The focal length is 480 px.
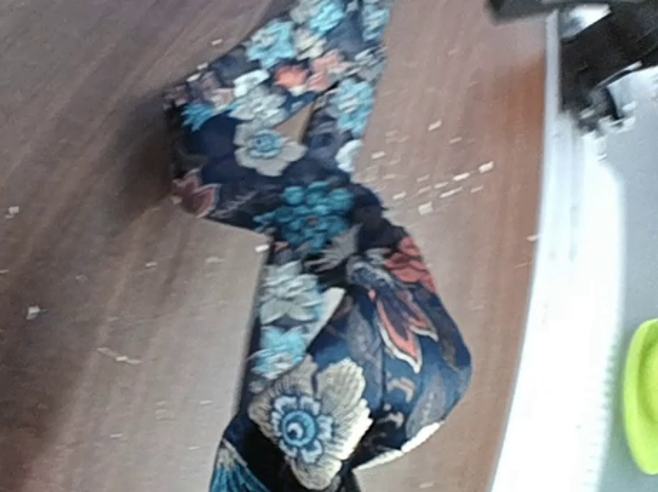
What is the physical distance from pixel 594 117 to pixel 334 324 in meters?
0.487

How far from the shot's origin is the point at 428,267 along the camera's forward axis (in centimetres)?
29.6

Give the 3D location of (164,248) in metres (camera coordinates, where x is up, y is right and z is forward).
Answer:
(-0.001, -0.078, 0.220)

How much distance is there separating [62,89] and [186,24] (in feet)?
0.279

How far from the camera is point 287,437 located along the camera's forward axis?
7.9 cm

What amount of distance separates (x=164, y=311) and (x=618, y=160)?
19.79 inches

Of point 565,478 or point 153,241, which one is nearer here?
point 153,241

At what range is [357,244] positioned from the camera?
0.171 metres

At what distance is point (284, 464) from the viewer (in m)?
0.083

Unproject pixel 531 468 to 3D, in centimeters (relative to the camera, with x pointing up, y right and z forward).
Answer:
(-15.9, 14.6, 29.9)

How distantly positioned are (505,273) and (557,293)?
64 mm

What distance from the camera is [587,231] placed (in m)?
0.400

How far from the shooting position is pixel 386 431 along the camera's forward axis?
0.084 metres

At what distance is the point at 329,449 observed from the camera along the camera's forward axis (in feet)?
0.256

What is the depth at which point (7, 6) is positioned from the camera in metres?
0.203

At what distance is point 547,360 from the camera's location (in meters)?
0.331

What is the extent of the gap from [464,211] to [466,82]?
0.391ft

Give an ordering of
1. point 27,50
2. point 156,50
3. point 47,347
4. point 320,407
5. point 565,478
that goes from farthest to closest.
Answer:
point 565,478
point 156,50
point 27,50
point 47,347
point 320,407

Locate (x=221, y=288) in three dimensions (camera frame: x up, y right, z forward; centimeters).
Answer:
(-2.1, -5.2, 22.9)

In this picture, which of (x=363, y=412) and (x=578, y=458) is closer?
(x=363, y=412)

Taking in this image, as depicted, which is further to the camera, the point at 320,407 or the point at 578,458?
the point at 578,458

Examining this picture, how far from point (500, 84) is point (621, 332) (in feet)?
0.840

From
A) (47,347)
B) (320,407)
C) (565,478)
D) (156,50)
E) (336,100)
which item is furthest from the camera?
(565,478)
